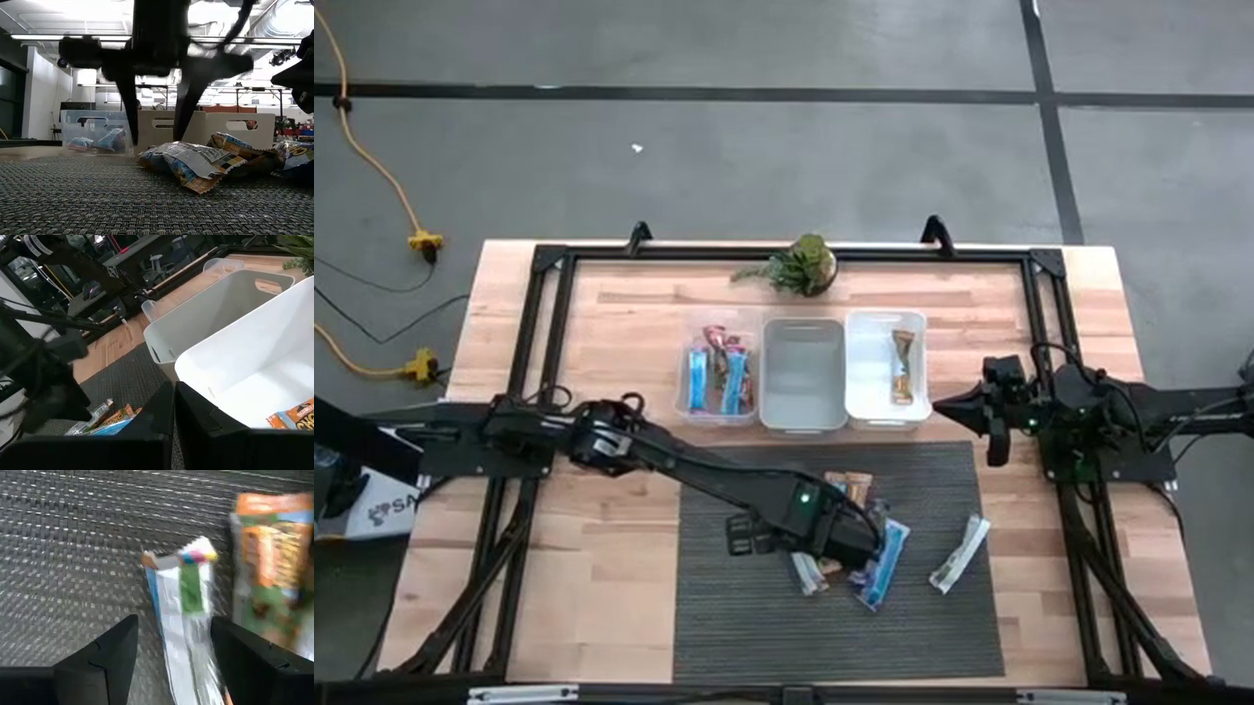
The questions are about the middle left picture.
<question>how far are the fingertips from the orange-brown bar at pixel 307,416? Answer in a sentence.</question>
<answer>The gap from the gripper tips to the orange-brown bar at pixel 307,416 is around 0.164 meters.</answer>
